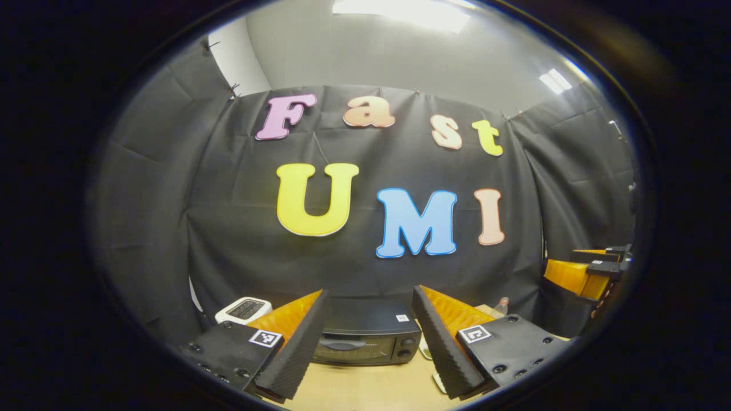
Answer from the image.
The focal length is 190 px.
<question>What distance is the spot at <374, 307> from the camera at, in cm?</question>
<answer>50.0 centimeters</answer>
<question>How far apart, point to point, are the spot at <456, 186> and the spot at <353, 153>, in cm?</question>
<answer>52.5 centimeters</answer>
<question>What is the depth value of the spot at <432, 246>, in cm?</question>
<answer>73.2 centimeters</answer>
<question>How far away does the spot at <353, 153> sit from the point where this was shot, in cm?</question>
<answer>80.0 centimeters</answer>
